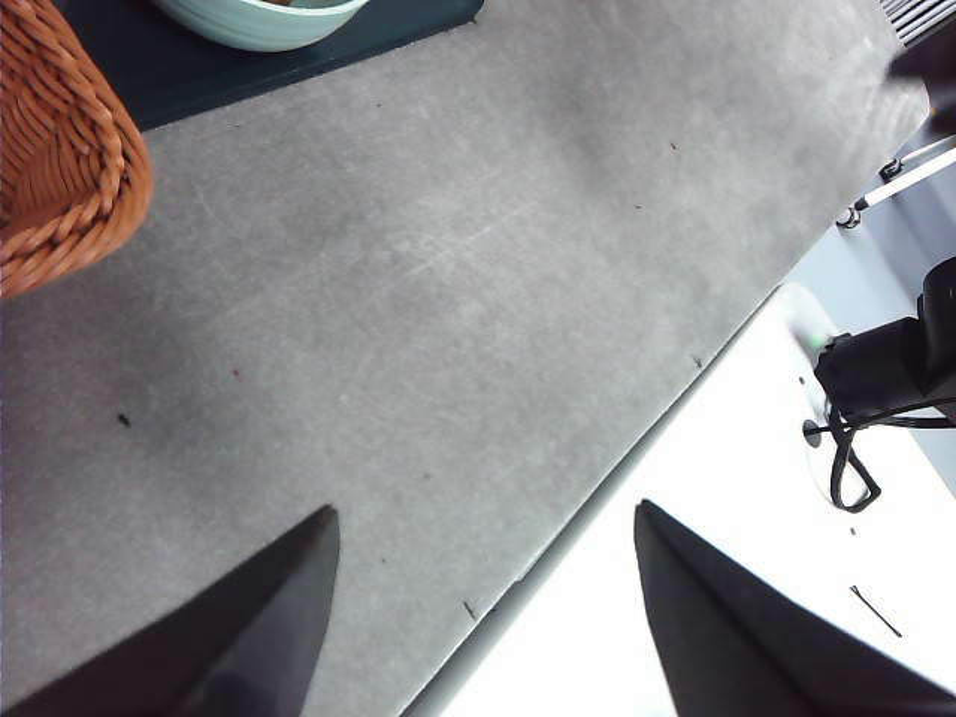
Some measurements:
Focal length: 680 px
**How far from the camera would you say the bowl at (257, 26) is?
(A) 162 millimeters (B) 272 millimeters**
(B) 272 millimeters

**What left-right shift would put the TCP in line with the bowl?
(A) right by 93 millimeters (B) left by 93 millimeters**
(B) left by 93 millimeters

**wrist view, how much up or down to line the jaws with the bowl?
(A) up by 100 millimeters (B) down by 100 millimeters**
(A) up by 100 millimeters

